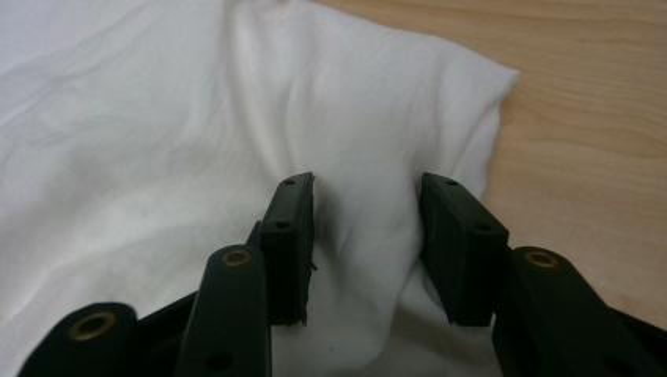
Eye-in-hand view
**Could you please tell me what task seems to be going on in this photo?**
Grasping or folding a cloth

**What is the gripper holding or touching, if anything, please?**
The gripper is touching a white cloth, part of which lies bunched between its jaws.

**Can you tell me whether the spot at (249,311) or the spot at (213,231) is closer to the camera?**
That would be the spot at (249,311).

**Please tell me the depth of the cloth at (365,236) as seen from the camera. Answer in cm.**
9 cm from the camera.

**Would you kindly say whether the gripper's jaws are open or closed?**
The gripper is open, with a clear gap between its two jaws.

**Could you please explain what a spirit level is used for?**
A spirit level is used to check whether a surface is perfectly horizontal or vertical.

